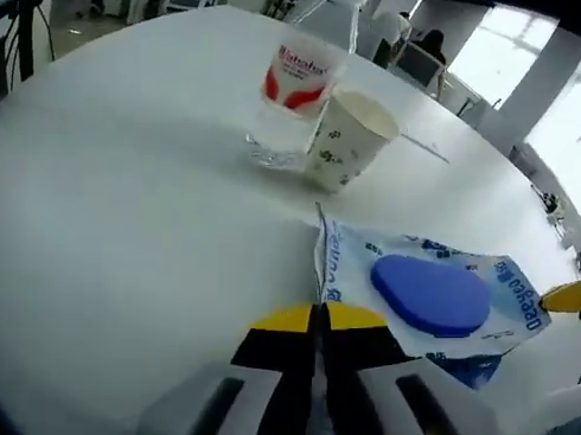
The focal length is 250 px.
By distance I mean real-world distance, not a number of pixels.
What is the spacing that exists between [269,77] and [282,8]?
13.576ft

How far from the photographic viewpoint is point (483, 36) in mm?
2311

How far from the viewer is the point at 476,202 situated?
14.81 inches

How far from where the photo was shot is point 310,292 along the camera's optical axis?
0.17 m

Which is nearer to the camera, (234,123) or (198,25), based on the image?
(234,123)

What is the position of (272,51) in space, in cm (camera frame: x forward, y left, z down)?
(45.1, 4.9, -35.2)

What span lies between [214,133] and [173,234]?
11.9cm

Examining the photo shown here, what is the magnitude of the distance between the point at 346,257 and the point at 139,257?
5.56 inches

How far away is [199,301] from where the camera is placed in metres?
0.14

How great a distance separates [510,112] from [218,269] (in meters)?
3.37

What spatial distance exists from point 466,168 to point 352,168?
0.44m

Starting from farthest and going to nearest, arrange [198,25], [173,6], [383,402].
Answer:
[173,6], [198,25], [383,402]

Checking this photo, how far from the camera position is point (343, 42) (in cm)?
14.1

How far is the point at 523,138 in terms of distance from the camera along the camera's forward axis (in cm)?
170.8

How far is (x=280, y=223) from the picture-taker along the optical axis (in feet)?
0.65

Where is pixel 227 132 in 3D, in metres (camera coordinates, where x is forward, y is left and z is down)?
(0.239, 0.066, -0.085)

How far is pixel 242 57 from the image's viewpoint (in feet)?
1.24

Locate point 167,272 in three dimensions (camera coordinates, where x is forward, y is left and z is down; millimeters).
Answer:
(142, 78, 35)

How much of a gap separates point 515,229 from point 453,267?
429 mm

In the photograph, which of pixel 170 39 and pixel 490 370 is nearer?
pixel 490 370

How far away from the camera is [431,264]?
0.18 m

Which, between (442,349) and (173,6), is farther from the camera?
(173,6)

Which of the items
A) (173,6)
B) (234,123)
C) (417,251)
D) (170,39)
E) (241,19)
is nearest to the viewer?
(417,251)
